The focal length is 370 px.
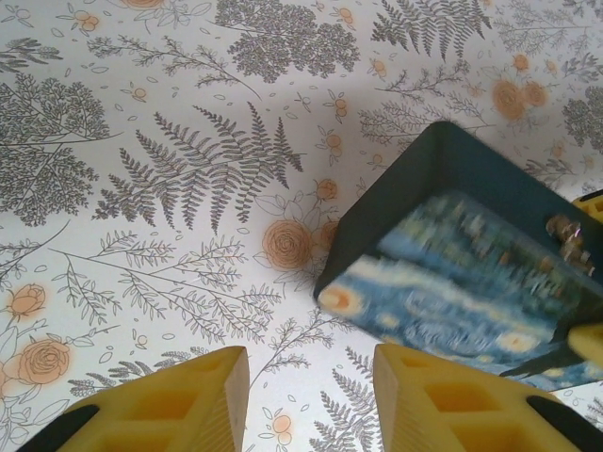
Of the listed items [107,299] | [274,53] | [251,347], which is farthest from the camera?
[274,53]

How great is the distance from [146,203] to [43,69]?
0.120 m

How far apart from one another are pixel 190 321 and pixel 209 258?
1.81 inches

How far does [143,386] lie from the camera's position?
2.75 inches

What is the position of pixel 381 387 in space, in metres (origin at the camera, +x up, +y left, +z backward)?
(-0.038, -0.018, -0.087)

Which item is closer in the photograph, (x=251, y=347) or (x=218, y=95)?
(x=251, y=347)

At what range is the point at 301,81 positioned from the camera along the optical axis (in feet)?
1.044

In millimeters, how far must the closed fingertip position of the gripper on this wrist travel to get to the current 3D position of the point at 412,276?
124

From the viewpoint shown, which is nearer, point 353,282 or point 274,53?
point 353,282

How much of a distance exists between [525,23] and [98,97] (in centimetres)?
45.7

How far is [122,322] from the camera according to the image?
0.243 meters

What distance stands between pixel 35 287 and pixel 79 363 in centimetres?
5.6

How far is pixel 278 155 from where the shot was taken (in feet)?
0.981

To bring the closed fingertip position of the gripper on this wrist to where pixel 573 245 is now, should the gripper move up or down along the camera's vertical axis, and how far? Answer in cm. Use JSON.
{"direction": "up", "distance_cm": 2.4}

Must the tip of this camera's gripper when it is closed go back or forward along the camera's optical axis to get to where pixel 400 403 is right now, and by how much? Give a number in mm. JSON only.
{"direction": "back", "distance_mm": 25}

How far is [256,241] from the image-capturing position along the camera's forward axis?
0.919 ft

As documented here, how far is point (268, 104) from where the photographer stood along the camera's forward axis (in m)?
0.305

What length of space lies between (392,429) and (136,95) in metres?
0.283

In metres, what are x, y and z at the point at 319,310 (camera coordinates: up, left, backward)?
(-0.065, -0.012, -0.284)

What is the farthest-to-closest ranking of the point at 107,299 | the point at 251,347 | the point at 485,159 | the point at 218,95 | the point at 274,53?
the point at 274,53
the point at 218,95
the point at 251,347
the point at 107,299
the point at 485,159

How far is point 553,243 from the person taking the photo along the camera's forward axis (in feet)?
0.593

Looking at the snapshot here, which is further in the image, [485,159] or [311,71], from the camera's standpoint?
[311,71]

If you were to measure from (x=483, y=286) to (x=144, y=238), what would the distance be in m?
0.219

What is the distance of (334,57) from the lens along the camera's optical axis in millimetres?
333

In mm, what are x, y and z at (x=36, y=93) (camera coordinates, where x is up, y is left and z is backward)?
(93, 188, -254)

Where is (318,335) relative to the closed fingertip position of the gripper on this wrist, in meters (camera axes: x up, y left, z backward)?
(-0.049, -0.009, -0.186)

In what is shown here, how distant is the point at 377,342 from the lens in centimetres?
29.3
